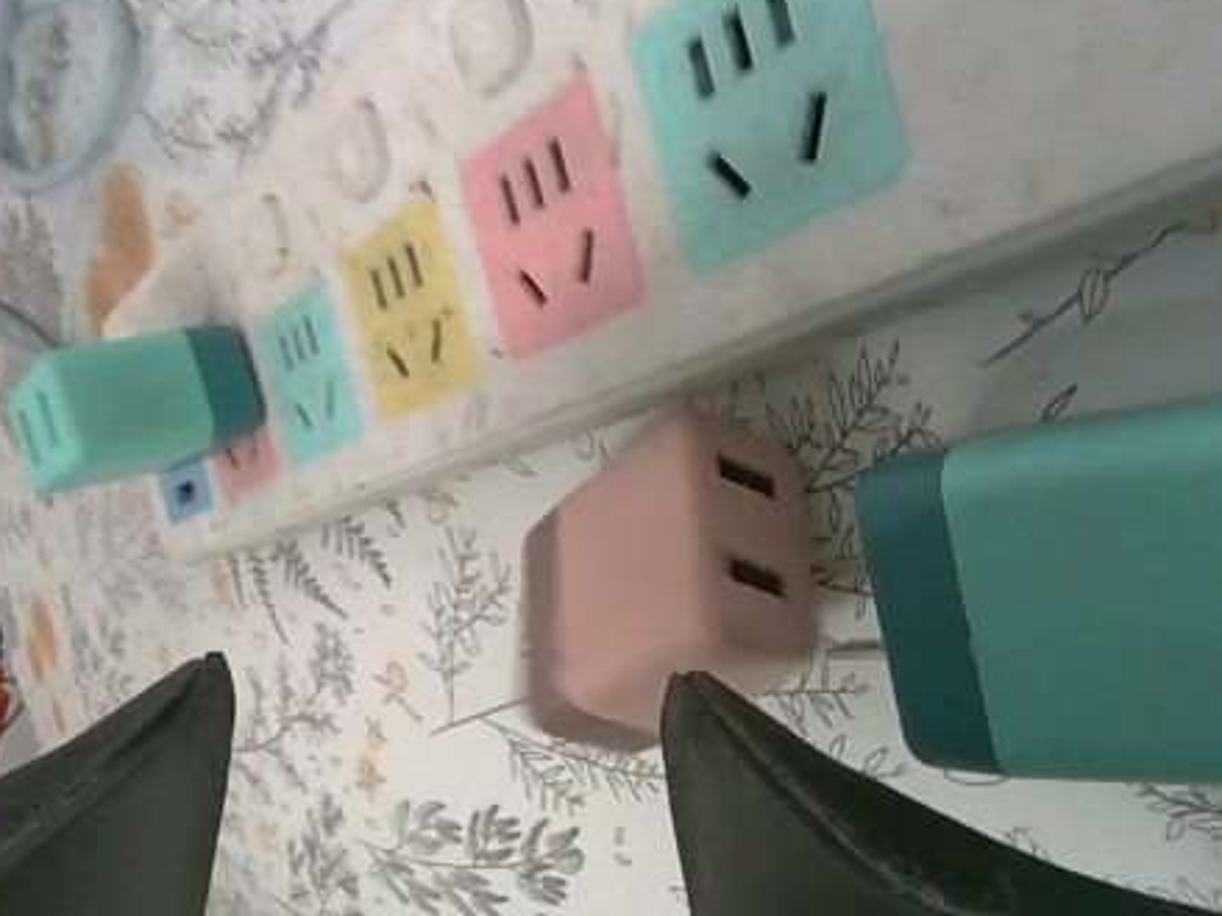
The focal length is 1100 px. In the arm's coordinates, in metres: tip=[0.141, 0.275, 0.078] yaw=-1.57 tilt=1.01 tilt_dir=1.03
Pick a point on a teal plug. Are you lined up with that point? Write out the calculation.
Teal plug: at (1112, 588)
Where the gripper would land if it went straight down: (613, 633)
Error right in the picture: about 0.061 m
Error up in the picture: about 0.028 m
Picture right, in the arm's axes = (cos(yaw), sin(yaw)) = (cos(-1.57), sin(-1.57)) = (0.001, -1.000)
Picture up, in the arm's axes = (-sin(yaw), cos(yaw)) = (1.000, 0.001)
Move = error right * picture right + error up * picture up = 0.061 * (0.001, -1.000) + 0.028 * (1.000, 0.001) = (0.028, -0.061) m
New position = tip + move = (0.141, 0.275) + (0.028, -0.061) = (0.169, 0.214) m
Distance to move = sqrt(0.028^2 + (-0.061)^2) = 0.067 m
Lined up (within 0.02 m)? 0.067 >= 0.02, so no
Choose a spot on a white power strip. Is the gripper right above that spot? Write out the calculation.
White power strip: at (847, 129)
Where the gripper would land if it went straight down: (613, 633)
Error right in the picture: about 0.023 m
Error up in the picture: about 0.072 m
Picture right, in the arm's axes = (cos(yaw), sin(yaw)) = (cos(-1.57), sin(-1.57)) = (0.001, -1.000)
Picture up, in the arm's axes = (-sin(yaw), cos(yaw)) = (1.000, 0.001)
Move = error right * picture right + error up * picture up = 0.023 * (0.001, -1.000) + 0.072 * (1.000, 0.001) = (0.072, -0.023) m
New position = tip + move = (0.141, 0.275) + (0.072, -0.023) = (0.213, 0.252) m
Distance to move = sqrt(0.072^2 + (-0.023)^2) = 0.076 m
Lined up (within 0.02 m)? 0.076 >= 0.02, so no
